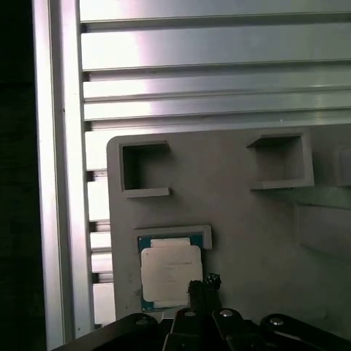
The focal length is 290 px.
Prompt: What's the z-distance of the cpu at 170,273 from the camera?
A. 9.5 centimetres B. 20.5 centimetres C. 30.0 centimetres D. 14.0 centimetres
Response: B

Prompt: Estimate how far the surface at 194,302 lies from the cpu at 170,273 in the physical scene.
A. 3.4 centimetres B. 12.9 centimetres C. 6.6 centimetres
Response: C

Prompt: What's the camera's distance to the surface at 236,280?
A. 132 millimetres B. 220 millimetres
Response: B

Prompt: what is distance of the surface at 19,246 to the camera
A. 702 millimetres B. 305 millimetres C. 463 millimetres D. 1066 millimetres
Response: D

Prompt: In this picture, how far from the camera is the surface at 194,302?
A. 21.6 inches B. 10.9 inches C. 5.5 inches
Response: C

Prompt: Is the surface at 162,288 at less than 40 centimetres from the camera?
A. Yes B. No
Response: A

